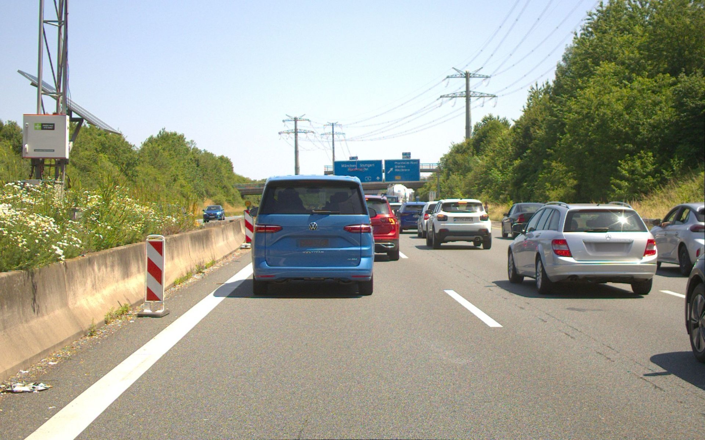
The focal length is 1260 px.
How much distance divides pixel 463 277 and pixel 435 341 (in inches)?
439

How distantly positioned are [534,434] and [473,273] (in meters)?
17.8

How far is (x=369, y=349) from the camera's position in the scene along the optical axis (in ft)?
41.4

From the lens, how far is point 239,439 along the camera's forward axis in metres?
7.96

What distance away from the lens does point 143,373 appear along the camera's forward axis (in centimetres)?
1091

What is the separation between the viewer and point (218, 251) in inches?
1132

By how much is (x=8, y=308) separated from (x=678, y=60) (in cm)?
6687

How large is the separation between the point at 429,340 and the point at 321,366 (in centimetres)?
241

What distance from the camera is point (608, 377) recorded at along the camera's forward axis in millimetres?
10676

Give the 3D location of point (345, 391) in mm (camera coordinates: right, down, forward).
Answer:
(-35, 1387, 9998)

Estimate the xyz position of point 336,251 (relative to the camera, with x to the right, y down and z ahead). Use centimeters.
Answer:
(-20, 54, 1884)

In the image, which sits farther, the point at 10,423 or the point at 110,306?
the point at 110,306

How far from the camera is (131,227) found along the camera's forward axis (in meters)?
18.2

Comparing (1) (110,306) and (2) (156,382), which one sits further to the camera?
(1) (110,306)

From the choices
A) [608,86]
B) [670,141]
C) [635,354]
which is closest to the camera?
[635,354]

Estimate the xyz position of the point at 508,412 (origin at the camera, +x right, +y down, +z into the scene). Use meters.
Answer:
(1.12, 1.39, 8.94)

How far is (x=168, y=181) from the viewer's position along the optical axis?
27.6 metres

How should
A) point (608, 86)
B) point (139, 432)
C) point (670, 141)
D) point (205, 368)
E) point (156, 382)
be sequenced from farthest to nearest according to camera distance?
point (608, 86) → point (670, 141) → point (205, 368) → point (156, 382) → point (139, 432)

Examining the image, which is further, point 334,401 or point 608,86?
point 608,86

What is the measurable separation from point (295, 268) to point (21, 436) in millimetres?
10980

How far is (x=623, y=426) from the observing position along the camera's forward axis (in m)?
8.42

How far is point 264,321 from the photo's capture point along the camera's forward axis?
50.8ft

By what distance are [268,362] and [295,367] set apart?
1.23 feet
